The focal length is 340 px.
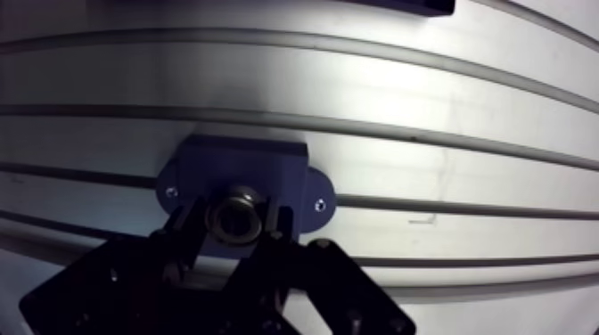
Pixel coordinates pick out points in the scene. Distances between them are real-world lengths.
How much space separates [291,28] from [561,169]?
238 millimetres

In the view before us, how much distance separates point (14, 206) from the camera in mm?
229

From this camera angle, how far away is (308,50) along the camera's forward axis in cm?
19.0

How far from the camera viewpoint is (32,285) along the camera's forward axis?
9.75 inches

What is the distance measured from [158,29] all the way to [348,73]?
121 mm

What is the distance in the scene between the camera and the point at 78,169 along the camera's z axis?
0.723 feet

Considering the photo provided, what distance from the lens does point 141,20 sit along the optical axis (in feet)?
0.588

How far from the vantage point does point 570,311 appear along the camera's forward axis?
10.74 inches

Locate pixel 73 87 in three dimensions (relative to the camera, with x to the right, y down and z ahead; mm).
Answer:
(-154, -62, 194)

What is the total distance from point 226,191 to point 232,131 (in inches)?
1.78

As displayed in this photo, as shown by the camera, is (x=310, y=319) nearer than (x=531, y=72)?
No

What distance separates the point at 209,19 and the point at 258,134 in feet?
0.254

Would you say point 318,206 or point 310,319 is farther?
point 310,319

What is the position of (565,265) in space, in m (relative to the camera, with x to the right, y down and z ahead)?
(0.276, 0.091, 0.261)

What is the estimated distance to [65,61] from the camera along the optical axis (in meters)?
0.186

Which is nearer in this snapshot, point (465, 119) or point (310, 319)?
point (465, 119)

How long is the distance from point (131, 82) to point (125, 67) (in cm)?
1.1

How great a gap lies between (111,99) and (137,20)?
55 mm

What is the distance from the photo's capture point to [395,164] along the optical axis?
218 millimetres

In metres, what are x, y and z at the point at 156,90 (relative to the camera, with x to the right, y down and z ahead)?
(-0.088, -0.054, 0.197)

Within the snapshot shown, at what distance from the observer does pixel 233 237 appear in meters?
0.176
